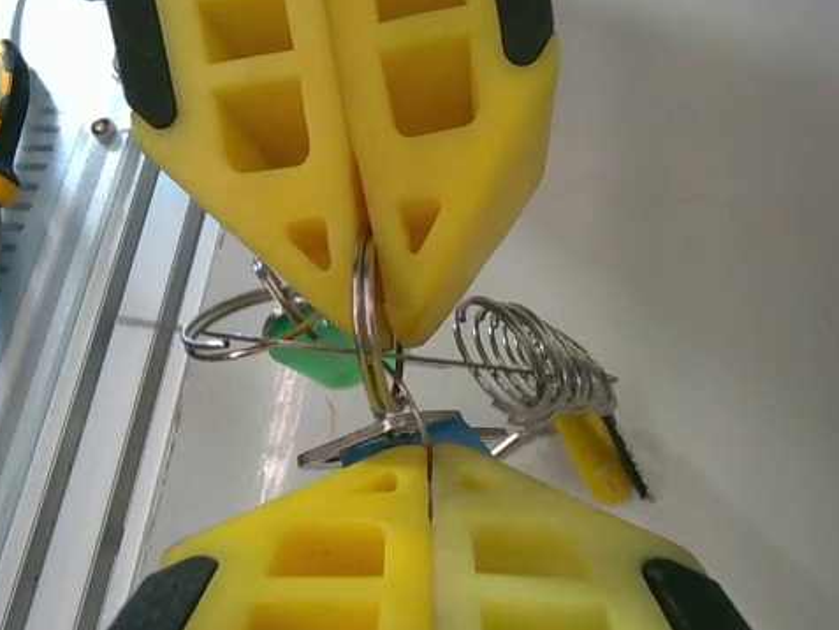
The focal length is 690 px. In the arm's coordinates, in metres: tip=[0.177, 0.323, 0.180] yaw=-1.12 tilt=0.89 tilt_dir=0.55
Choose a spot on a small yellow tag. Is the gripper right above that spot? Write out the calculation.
Small yellow tag: at (591, 451)
Going straight down, the gripper lands at: (486, 518)
Gap right in the picture ≈ 0.038 m
Gap up in the picture ≈ 0.023 m
Picture right, in the arm's axes = (cos(yaw), sin(yaw)) = (cos(-1.12), sin(-1.12)) = (0.436, -0.900)
Picture up, in the arm's axes = (-sin(yaw), cos(yaw)) = (0.900, 0.436)
Move = gap right × picture right + gap up × picture up = 0.038 × (0.436, -0.900) + 0.023 × (0.900, 0.436) = (0.037, -0.024) m
Goal = tip + move = (0.177, 0.323) + (0.037, -0.024) = (0.214, 0.299) m
Distance to move = √(0.037² + (-0.024)²) = 0.044 m
Lined up (within 0.02 m)? 0.044 ≥ 0.02, so no
